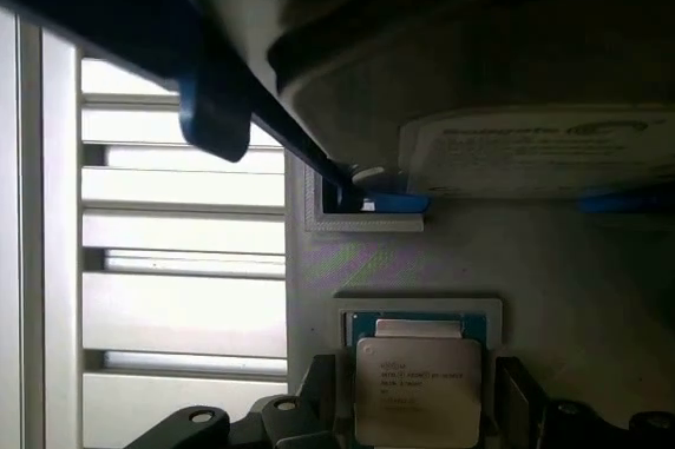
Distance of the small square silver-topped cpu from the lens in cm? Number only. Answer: 15.2
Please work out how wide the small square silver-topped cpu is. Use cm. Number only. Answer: 4.1
